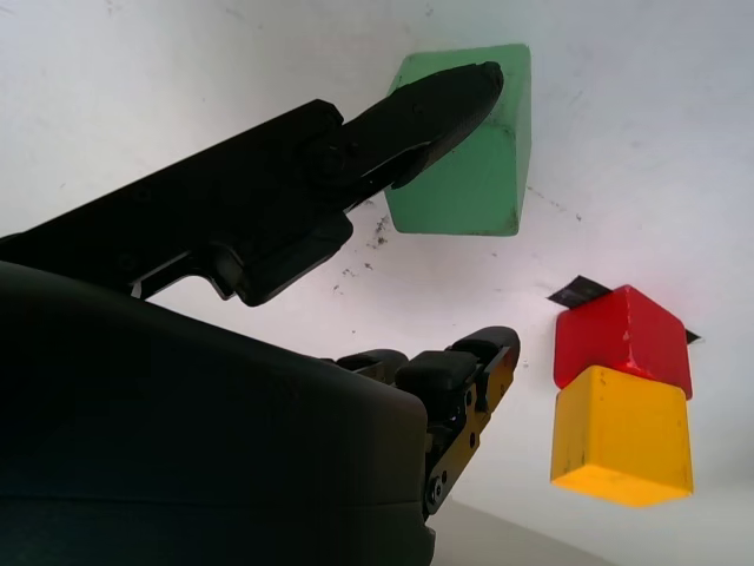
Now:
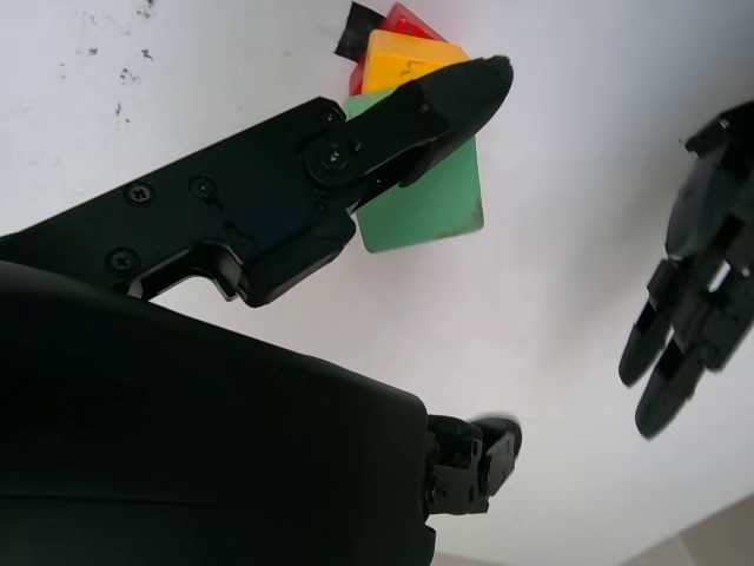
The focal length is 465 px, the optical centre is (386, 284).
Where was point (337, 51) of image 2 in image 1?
[550, 297]
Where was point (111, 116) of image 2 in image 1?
[329, 289]
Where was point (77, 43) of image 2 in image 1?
hidden
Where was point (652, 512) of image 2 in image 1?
out of view
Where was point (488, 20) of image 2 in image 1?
[729, 309]
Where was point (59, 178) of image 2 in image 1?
[280, 309]
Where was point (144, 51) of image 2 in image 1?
[366, 264]
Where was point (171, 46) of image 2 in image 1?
[391, 266]
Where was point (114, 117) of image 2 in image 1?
[332, 290]
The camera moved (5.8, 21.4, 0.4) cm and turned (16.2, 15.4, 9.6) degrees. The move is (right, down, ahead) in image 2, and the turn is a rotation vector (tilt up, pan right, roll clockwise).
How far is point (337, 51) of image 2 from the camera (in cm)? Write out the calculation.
Same point in image 1: (550, 297)
Lens distortion: small
Without the rotation = (550, 297) rotated by (-16.2, -15.4, -9.6) degrees = (433, 411)
Parallax in y = 411 − 51 = 360 px
Pixels from centre = 411 − 284 = 127 px
Depth = (focal length × move down − pixels from centre × move ahead) / parallax = (465 × 21.4 − 127 × 0.4) / 360 = (9951 − 50.8) / 360 = 9900.2 / 360 = 27.5 cm
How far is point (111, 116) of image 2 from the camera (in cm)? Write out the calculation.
Same point in image 1: (329, 289)
Lens distortion: small
Without the rotation = (329, 289) rotated by (-16.2, -15.4, -9.6) degrees = (202, 453)
Parallax in y = 453 − 116 = 337 px
Pixels from centre = 453 − 284 = 169 px
Depth = (focal length × move down − pixels from centre × move ahead) / parallax = (465 × 21.4 − 169 × 0.4) / 337 = (9951 − 67.6) / 337 = 9883.4 / 337 = 29.3 cm
